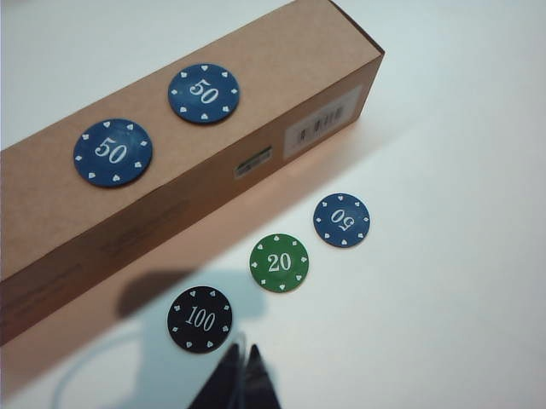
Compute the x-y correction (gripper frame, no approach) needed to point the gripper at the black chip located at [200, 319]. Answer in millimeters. 41 millimeters left / 98 millimeters down
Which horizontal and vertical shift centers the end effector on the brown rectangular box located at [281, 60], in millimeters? 8 millimeters right / 44 millimeters up
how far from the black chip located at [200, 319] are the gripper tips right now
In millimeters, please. 153 millimeters
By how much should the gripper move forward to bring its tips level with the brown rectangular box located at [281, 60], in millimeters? 175 millimeters
